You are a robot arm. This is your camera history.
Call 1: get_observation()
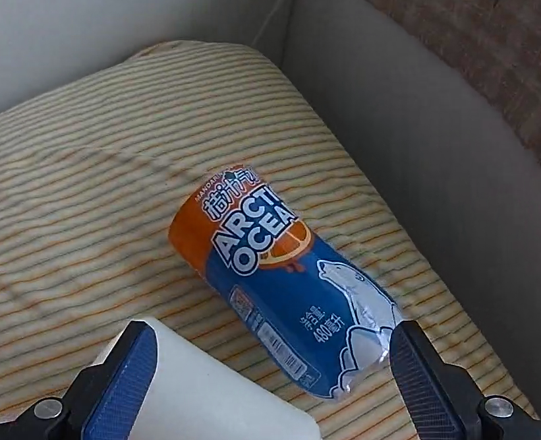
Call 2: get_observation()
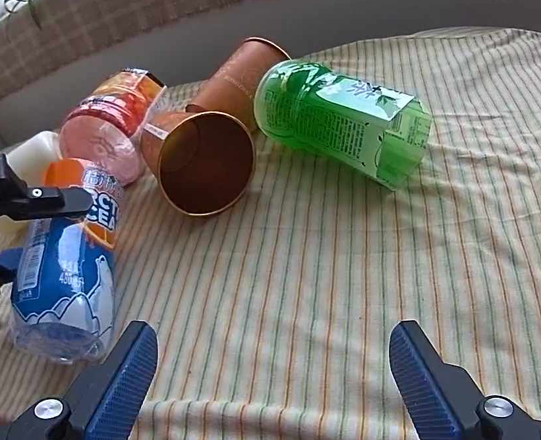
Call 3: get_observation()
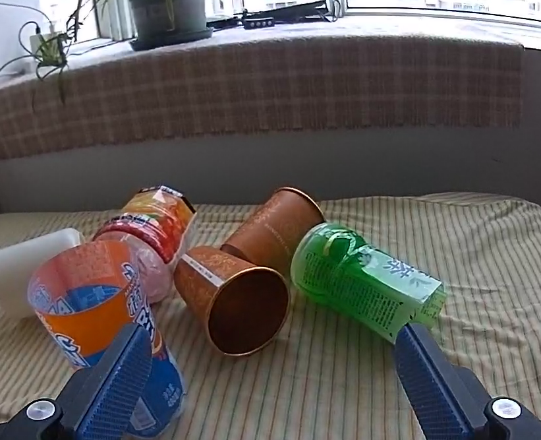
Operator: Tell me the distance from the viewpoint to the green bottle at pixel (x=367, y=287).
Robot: About 28.6 cm
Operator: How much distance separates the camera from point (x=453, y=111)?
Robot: About 52.8 cm
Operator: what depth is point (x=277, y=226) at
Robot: About 36.0 cm
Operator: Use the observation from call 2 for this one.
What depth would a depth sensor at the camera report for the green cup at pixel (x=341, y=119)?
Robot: About 24.1 cm
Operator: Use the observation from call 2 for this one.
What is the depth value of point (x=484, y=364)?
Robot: About 16.0 cm
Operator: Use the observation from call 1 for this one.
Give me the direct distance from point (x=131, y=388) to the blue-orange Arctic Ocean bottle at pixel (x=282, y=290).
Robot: About 9.8 cm
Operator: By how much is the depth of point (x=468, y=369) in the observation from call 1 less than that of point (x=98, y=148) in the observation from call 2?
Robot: 9.9 cm
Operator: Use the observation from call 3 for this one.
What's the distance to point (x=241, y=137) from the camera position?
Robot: About 58.4 cm
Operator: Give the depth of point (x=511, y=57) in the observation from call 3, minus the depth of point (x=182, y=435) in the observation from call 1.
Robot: 33.7 cm
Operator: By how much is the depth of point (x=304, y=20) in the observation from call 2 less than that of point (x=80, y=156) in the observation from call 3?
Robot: 11.7 cm
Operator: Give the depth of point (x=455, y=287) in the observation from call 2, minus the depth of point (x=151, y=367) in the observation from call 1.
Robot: 8.4 cm
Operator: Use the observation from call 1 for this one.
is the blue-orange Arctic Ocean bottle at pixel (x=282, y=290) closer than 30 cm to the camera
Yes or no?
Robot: Yes
